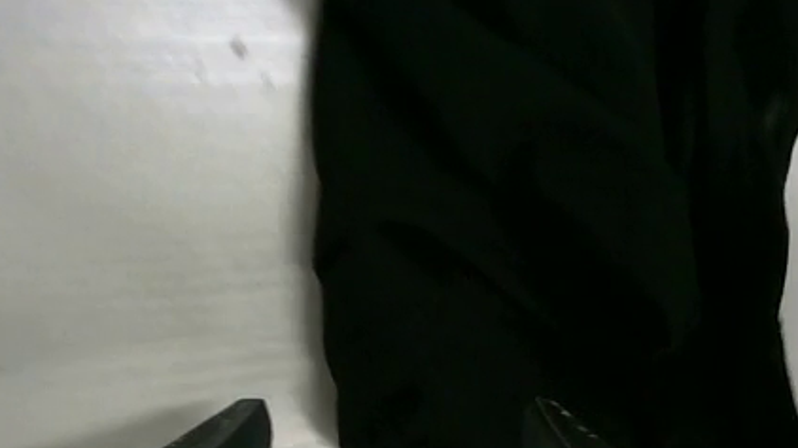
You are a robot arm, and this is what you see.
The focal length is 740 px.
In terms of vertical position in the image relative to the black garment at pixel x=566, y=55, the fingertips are further down.
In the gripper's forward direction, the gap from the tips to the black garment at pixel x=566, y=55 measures 8 centimetres.
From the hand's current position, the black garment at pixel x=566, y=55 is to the right.
